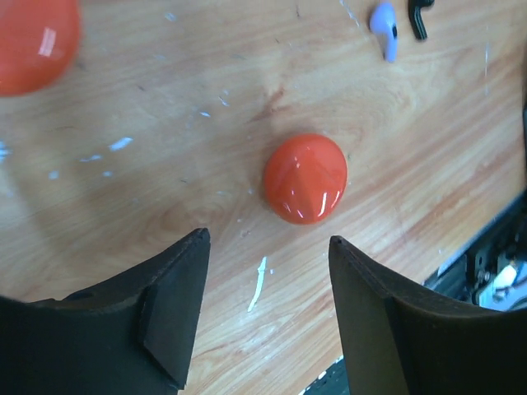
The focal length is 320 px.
Could you tell me how far to the left or right the orange disc near [306, 172] is from the fingers (millimeters)? Answer: Right by 19 mm.
How far away along the pointing direction is the lilac earbud near [383, 24] from the gripper fingertips (millimeters)? Answer: 109 mm.
How far past the fingertips, in the pointing direction, is the orange disc near [306, 172] (millimeters)? Answer: 32 mm.
Is the lilac earbud near [383, 24] left or right of the robot hand? Answer: Right.
